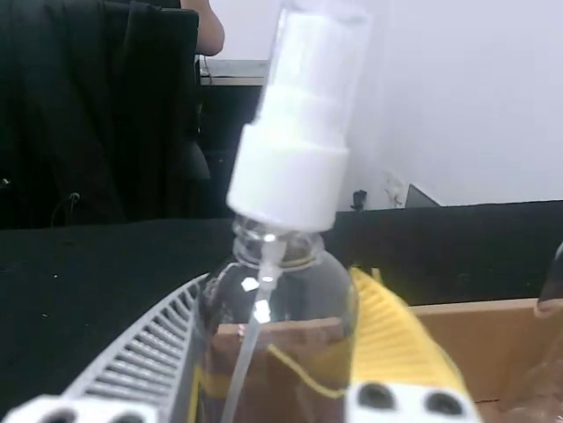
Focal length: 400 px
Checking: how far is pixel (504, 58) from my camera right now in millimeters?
869mm

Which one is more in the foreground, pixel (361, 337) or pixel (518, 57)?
pixel (361, 337)

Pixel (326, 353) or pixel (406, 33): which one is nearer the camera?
pixel (326, 353)

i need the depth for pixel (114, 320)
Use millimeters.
226mm

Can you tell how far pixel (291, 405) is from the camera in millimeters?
95mm

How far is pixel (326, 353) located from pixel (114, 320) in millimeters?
169mm

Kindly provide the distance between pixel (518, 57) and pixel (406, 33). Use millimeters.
445mm

